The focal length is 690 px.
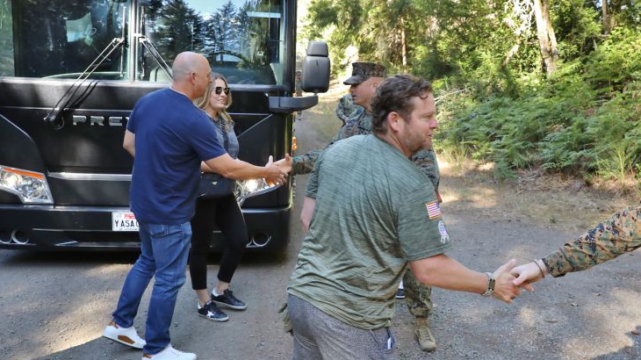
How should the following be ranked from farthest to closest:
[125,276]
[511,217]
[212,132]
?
[511,217] → [125,276] → [212,132]

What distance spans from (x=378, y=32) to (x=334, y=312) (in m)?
21.5

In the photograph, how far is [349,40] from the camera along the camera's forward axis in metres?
24.8

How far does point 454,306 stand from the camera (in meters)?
6.04

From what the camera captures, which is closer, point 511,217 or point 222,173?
point 222,173

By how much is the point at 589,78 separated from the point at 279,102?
31.6 ft

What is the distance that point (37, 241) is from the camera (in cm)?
654

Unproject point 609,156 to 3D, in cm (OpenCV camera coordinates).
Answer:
(474, -39, 1088)

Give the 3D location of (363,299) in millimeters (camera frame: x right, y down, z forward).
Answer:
(179, 489, 2800)

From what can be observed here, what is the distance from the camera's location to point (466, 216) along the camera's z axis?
9.71 metres

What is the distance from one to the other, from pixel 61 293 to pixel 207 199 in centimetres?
169

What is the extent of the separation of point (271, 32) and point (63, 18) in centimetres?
182

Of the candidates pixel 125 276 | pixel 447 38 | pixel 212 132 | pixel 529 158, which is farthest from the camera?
pixel 447 38

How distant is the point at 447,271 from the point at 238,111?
12.9 feet

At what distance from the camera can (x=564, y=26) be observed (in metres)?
16.5

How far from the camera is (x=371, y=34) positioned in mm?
23880

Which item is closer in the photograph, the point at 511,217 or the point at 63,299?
the point at 63,299

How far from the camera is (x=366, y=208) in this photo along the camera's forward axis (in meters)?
2.78

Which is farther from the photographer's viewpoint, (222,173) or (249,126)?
(249,126)

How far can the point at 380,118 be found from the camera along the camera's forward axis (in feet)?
9.59

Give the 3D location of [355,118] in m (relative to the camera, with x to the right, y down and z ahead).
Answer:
(0.30, -0.53, 5.86)

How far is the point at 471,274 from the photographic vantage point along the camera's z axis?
111 inches

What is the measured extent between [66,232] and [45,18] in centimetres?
191
